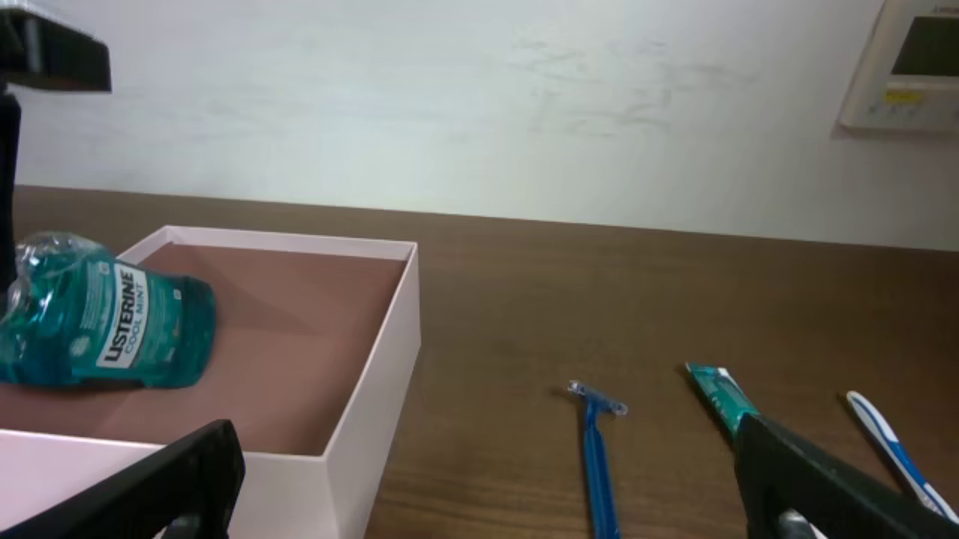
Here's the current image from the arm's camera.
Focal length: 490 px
the teal Listerine mouthwash bottle located at (108, 321) side-to-side offset - 203 millimetres to the left
left/right shift for the toothbrush located at (871, 418) - 267 millimetres to the right
tool tip to the teal Listerine mouthwash bottle located at (108, 321) along axis - 156 millimetres
axial distance tip to the toothbrush located at (871, 418) - 184 millimetres
